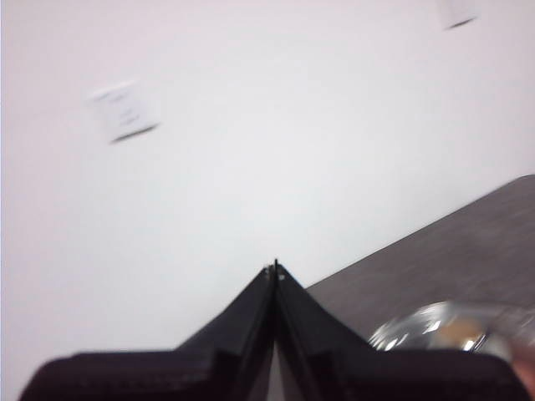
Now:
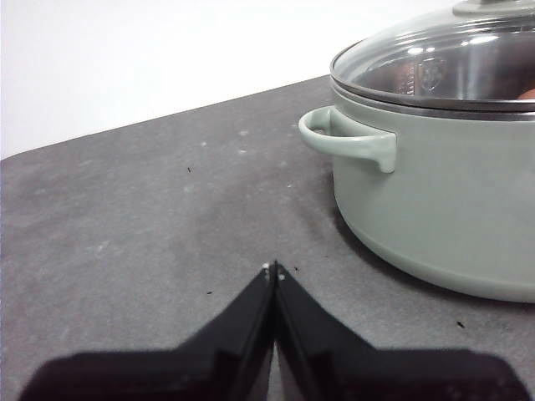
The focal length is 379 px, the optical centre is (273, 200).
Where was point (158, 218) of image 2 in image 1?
out of view
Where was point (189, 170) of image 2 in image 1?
out of view
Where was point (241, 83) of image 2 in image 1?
hidden
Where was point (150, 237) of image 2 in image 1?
out of view
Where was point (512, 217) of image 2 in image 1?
out of view
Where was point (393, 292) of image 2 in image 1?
out of view
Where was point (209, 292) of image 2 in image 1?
out of view
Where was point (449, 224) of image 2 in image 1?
out of view
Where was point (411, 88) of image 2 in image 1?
hidden
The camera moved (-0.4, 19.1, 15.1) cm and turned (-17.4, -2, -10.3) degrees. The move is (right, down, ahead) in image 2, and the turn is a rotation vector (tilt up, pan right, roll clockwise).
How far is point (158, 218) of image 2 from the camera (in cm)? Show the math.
In image 1: out of view, so can't triangulate
Depth by eye ≈ 42.0 cm
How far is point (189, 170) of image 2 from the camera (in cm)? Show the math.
In image 1: out of view, so can't triangulate
Depth by eye ≈ 51.3 cm
